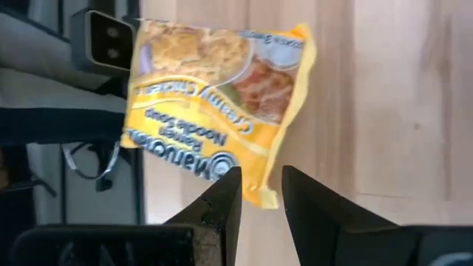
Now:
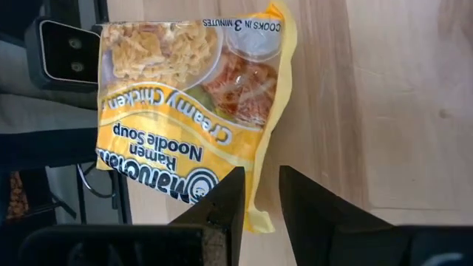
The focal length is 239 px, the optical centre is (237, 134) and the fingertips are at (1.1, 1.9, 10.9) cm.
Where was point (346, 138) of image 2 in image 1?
[343, 138]
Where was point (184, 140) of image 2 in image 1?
[211, 127]
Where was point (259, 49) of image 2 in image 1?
[283, 60]
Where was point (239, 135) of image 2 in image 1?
[259, 127]
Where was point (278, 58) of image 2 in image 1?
[297, 69]
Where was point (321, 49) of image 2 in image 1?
[329, 64]
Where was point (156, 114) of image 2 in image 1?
[188, 104]
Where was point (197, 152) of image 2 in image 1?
[222, 138]
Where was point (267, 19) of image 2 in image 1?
[293, 38]
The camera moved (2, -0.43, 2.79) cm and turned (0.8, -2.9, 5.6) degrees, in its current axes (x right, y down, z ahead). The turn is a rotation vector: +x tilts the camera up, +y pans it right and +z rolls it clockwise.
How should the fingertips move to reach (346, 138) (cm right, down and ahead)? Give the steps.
Same point in image 1: (343, 138)
Lens distortion: small
Corrected for the turn = (343, 138) rotated by (-0.8, 2.9, -5.6) degrees = (358, 130)
Disparity in x = 358 − 346 = 12 px
Pixels from centre = 358 − 237 = 121 px
Depth = (focal length × move right − pixels from centre × move ahead) ÷ disparity = (239 × 2 − 121 × 2.79) ÷ 12 = (478 − 337.59) ÷ 12 = 140.41 ÷ 12 = 11.7 cm
Right of the camera = (x − centre x) × depth ÷ focal length = (346 − 237) × 11.7 ÷ 239 = 5.3 cm
Down from the camera = (y − centre y) × depth ÷ focal length = (138 − 134) × 11.7 ÷ 239 = 0.2 cm
Offset = (right, down, depth) − fingertips = (5.3, 0.2, 11.7) − (1.1, 1.9, 10.9) = (4.2, -1.7, 0.8) cm
Between the fingers? maybe
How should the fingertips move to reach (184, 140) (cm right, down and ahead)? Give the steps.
Same point in image 1: (211, 127)
Lens distortion: small
Corrected for the turn = (211, 127) rotated by (-0.8, 2.9, -5.6) degrees = (223, 132)
Disparity in x = 223 − 184 = 39 px
Pixels from centre = 223 − 237 = -14 px
Depth = (focal length × move right − pixels from centre × move ahead) ÷ disparity = (239 × 2 − (-14) × 2.79) ÷ 39 = (478 − (-39.06)) ÷ 39 = 517.06 ÷ 39 = 13.3 cm
Right of the camera = (x − centre x) × depth ÷ focal length = (184 − 237) × 13.3 ÷ 239 = -2.9 cm
Down from the camera = (y − centre y) × depth ÷ focal length = (140 − 134) × 13.3 ÷ 239 = 0.3 cm
Offset = (right, down, depth) − fingertips = (-2.9, 0.3, 13.3) − (1.1, 1.9, 10.9) = (-4.0, -1.6, 2.4) cm
Between the fingers? no
